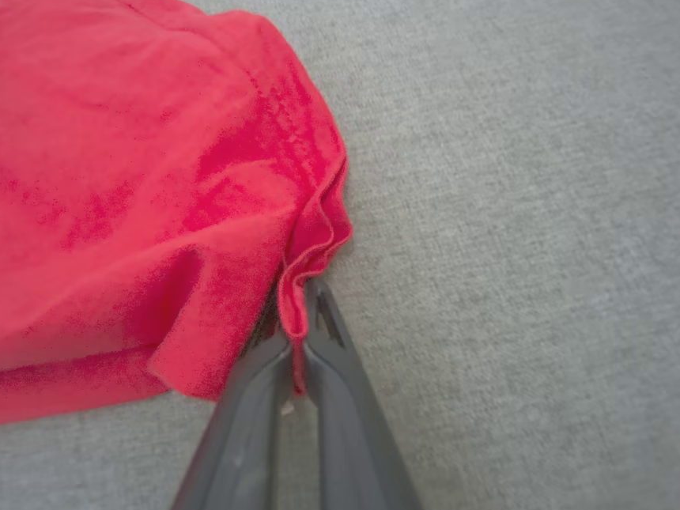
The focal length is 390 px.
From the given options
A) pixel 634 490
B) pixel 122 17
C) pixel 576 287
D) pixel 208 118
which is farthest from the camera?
pixel 122 17

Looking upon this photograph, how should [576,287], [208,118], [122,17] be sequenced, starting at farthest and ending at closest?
[122,17] > [208,118] > [576,287]

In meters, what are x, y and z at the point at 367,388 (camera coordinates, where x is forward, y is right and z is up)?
(0.071, 0.005, -0.025)

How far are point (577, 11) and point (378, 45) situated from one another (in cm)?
7.5

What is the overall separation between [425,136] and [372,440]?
0.097m

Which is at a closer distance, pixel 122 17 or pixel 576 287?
pixel 576 287

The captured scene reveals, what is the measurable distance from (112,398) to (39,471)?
2.4 cm

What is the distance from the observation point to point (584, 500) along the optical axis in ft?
0.260

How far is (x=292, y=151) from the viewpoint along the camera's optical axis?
125mm

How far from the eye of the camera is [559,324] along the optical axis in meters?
0.096

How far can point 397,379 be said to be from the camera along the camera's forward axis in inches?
3.63

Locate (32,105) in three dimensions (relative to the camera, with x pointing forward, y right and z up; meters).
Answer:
(0.142, -0.119, 0.058)

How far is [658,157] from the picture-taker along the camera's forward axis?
0.116m

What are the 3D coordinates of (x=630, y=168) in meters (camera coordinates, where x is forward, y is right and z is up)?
(0.114, 0.082, 0.024)

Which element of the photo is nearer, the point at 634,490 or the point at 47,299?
the point at 634,490

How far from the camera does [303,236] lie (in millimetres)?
111

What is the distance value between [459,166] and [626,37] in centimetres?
8.4

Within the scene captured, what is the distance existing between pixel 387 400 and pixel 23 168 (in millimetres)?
143

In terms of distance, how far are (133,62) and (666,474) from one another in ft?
0.654

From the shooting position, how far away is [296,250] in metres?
0.110

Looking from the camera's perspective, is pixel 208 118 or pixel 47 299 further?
pixel 208 118

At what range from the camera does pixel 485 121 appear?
0.128 meters

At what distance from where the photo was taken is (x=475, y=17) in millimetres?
157
